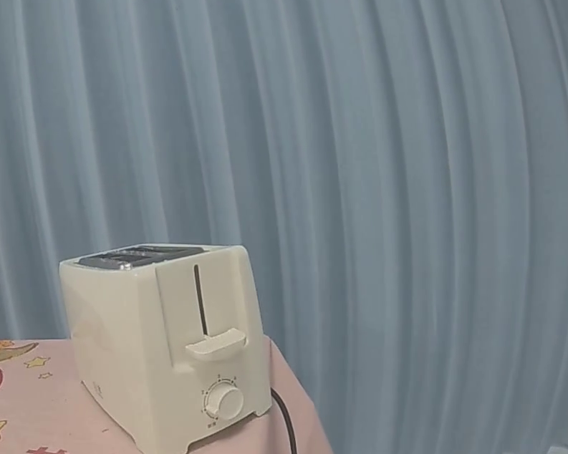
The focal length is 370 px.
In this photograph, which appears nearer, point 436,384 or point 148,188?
point 148,188

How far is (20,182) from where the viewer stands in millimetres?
1047

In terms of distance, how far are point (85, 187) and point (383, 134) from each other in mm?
858

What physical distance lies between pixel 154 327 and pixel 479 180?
1030 mm

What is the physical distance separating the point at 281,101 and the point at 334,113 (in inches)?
5.75

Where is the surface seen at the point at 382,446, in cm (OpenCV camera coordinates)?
(35.3, 68.4, 110.5)

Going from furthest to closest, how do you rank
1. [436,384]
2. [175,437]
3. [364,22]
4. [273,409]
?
1. [436,384]
2. [364,22]
3. [273,409]
4. [175,437]

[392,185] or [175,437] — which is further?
[392,185]

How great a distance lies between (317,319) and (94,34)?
1080 mm

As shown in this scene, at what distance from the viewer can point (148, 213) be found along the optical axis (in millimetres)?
1015

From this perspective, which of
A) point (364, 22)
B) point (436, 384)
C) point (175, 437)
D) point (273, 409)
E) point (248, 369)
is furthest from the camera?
point (436, 384)

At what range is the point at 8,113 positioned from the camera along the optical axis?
1.016m

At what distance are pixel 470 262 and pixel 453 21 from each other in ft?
2.156

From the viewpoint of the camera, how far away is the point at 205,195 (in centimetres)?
104.9

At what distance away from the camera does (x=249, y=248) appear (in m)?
1.021

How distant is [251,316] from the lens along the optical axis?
316 mm

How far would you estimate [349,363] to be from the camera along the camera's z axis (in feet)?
3.669

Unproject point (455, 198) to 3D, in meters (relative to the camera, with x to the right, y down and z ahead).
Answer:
(0.466, -0.082, 1.025)

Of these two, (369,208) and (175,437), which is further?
(369,208)

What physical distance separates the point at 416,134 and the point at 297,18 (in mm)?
441

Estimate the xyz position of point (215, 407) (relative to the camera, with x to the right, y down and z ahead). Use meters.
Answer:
(-0.048, 0.141, 0.269)

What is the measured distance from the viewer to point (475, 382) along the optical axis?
1.089 m

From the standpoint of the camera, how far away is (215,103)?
3.235 feet
